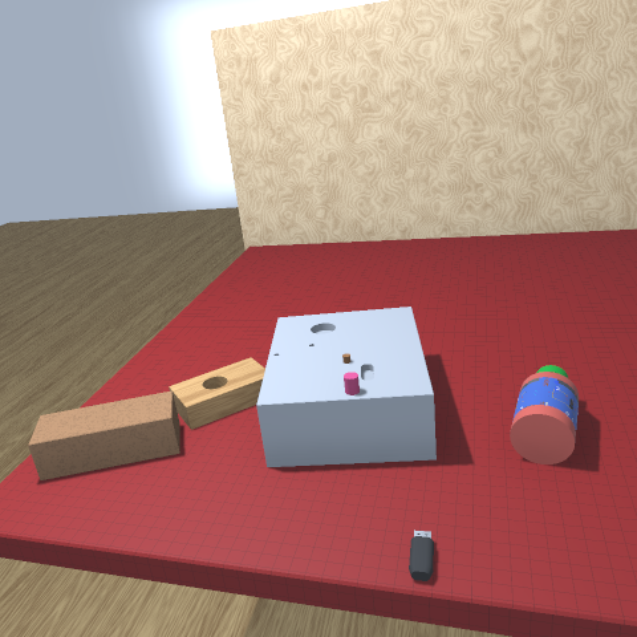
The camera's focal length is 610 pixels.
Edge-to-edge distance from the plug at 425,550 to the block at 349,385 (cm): 9.8
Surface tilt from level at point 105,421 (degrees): 0
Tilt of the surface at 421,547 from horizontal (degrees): 1
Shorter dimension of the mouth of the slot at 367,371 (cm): 1.2
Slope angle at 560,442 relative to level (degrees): 90
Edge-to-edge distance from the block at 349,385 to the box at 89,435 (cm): 9.3
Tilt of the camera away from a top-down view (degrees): 67
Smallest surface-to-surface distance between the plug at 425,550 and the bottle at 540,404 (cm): 12.5
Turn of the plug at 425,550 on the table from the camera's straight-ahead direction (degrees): 14
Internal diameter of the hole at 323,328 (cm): 2.8
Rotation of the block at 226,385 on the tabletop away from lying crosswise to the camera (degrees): 32
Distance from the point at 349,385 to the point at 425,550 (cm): 15.2
